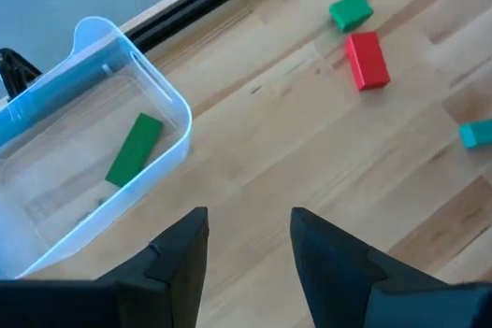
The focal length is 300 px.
Question: If the robot kept only the left half of the image, would the green block at <127, 165> still be visible?
Answer: yes

Question: If the hand sits mid-frame, which side of it, left or right, has less room to spare because of the red cube at <362, 44>?
Answer: right

Question: If you swept your eyes up from the bottom edge of the picture, which of the plain block at <491, 131> or the red cube at <362, 44> would you come to first?
Answer: the plain block

Question: Would at least one of these be false in the camera view: 'the green block at <127, 165> is left of the gripper', 'the gripper is right of the green block at <127, 165>'?
Answer: no

Question: Which image half, right or left, should the arm drop a lid in so it is on the other side from the plain block at <491, 131>?
Answer: left

Question: Sweeping a ruler's edge top-to-bottom across the picture, which object does it meet first, the red cube at <362, 44> or the green block at <127, 165>?
Answer: the red cube

